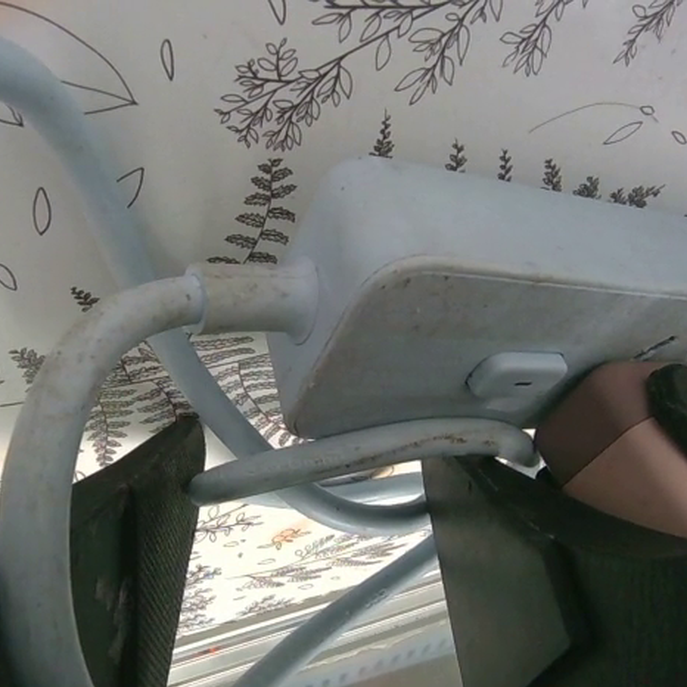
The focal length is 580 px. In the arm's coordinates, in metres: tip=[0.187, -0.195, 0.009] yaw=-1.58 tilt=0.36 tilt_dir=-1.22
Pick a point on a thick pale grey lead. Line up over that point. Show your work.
Thick pale grey lead: pixel (59, 413)
Where the gripper would land: (308, 427)
Offset right in the image ≈ -0.045 m
Offset up in the image ≈ 0.064 m
Image right, in the arm's axes = (cos(yaw), sin(yaw)) = (cos(-1.58), sin(-1.58)) = (-0.009, -1.000)
Image up, in the arm's axes = (-sin(yaw), cos(yaw)) = (1.000, -0.009)
Move = offset right · image right + offset up · image up = -0.045 · (-0.009, -1.000) + 0.064 · (1.000, -0.009) = (0.064, 0.044) m
Target = tip + move = (0.187, -0.195) + (0.064, 0.044) = (0.251, -0.151) m
Length of the move = √(0.064² + 0.044²) = 0.078 m
Lined up before the move (within 0.02 m)? 0.078 ≥ 0.02, so no
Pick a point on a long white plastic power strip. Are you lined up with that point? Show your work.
Long white plastic power strip: pixel (531, 280)
Where the gripper would land: (308, 427)
Offset right in the image ≈ 0.020 m
Offset up in the image ≈ 0.066 m
Image right, in the arm's axes = (cos(yaw), sin(yaw)) = (cos(-1.58), sin(-1.58)) = (-0.009, -1.000)
Image up, in the arm's axes = (-sin(yaw), cos(yaw)) = (1.000, -0.009)
Move = offset right · image right + offset up · image up = 0.020 · (-0.009, -1.000) + 0.066 · (1.000, -0.009) = (0.066, -0.021) m
Target = tip + move = (0.187, -0.195) + (0.066, -0.021) = (0.253, -0.216) m
Length of the move = √(0.066² + (-0.021)²) = 0.069 m
Lined up (within 0.02 m)? 0.069 ≥ 0.02, so no
